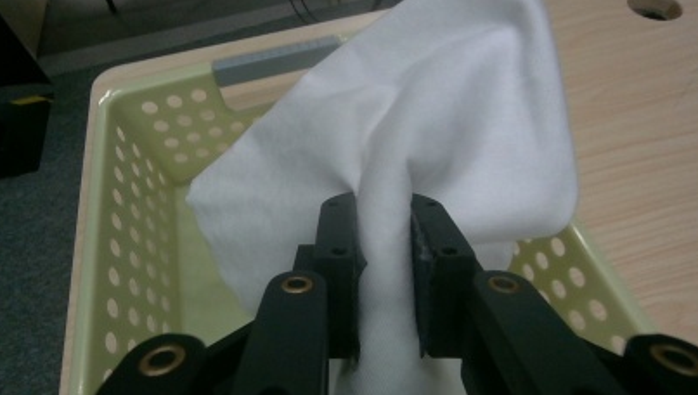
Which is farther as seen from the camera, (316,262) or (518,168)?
(518,168)

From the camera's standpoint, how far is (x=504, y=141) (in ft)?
0.342

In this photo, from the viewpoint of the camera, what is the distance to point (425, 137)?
0.106 metres

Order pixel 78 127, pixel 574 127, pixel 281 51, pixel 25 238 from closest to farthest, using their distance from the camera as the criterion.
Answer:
pixel 281 51 → pixel 574 127 → pixel 25 238 → pixel 78 127

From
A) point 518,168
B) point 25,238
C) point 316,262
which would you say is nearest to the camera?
point 316,262

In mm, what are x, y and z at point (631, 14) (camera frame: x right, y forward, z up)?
(279, 375, 180)

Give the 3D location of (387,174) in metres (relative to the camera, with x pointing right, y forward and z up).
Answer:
(0.010, 0.098, 0.006)

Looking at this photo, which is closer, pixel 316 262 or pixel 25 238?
pixel 316 262

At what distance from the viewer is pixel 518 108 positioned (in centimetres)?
10.8

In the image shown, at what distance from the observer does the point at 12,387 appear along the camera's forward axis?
0.804 m

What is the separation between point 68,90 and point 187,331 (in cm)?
147.2

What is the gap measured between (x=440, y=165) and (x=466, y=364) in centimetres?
5.2

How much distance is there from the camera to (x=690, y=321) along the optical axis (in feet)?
0.717

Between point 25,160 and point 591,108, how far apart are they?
1421mm

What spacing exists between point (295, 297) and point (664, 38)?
45.0 centimetres

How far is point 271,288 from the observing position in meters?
0.069

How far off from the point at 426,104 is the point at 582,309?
4.86 inches

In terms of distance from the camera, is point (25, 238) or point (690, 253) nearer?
point (690, 253)

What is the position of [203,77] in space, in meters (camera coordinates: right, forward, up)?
(-0.087, 0.224, 0.072)

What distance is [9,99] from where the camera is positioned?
1.234 m

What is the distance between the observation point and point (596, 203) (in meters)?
0.263

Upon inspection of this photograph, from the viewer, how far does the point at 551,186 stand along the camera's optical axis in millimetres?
98

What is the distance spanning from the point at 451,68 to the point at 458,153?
29 millimetres
